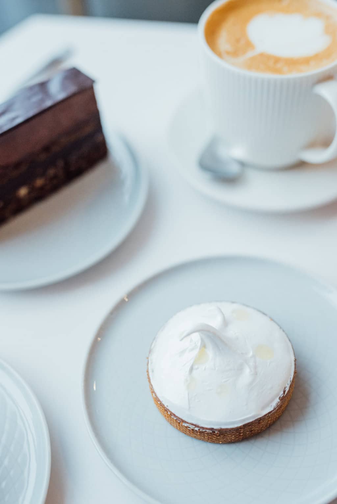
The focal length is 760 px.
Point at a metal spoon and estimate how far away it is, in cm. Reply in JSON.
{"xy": [220, 161], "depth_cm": 51.8}
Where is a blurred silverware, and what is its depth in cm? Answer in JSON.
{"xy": [46, 69], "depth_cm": 61.9}
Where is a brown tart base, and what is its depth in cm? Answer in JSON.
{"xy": [224, 433], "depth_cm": 38.5}
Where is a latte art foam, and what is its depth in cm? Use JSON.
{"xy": [294, 38], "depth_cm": 49.2}
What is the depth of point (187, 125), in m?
0.55
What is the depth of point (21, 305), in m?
0.47
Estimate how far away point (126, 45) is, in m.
0.66
